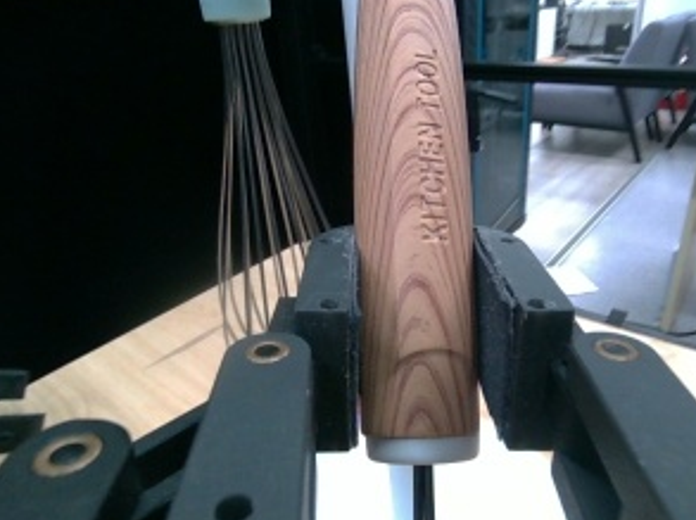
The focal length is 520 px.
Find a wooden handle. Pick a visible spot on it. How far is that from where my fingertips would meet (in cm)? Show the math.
Where the fingertips would meet: pixel (424, 286), depth ~ 11.2 cm
Wooden handle: pixel (412, 134), depth ~ 9.6 cm
Ahead = object depth - fingertip depth = 9.6 - 11.2 = -1.6 cm
Right of the fingertips ~ -0.4 cm
Down from the fingertips ~ -2.9 cm
Total distance = sqrt(ahead**2 + right**2 + down**2) = sqrt((-1.6)**2 + (-0.4)**2 + (-2.9)**2) = 3.3 cm
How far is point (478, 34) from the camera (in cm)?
152.6
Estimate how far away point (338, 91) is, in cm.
149.9
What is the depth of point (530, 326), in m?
0.074
